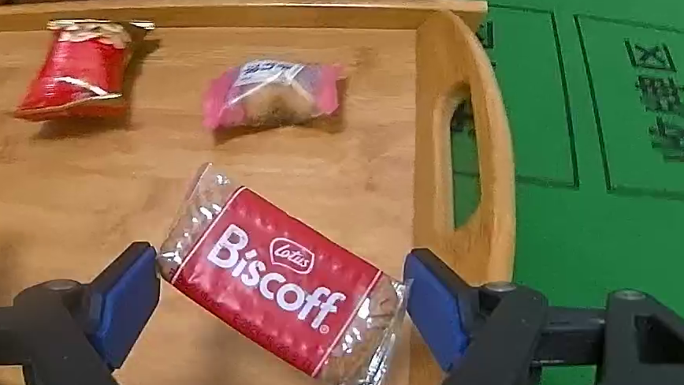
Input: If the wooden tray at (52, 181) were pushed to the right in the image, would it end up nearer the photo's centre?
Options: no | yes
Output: yes
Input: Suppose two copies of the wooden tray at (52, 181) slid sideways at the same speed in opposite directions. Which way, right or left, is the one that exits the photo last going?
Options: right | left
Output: right
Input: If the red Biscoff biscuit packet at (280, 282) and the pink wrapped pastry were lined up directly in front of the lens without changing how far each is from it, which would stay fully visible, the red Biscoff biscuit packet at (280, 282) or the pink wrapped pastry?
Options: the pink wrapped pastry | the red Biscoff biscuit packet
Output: the red Biscoff biscuit packet
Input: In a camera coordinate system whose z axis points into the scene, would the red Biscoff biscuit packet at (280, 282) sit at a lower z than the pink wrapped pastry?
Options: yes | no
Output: yes
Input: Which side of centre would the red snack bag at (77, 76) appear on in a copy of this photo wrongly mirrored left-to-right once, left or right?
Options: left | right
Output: right
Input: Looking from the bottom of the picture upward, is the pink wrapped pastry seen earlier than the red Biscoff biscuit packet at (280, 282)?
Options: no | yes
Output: no
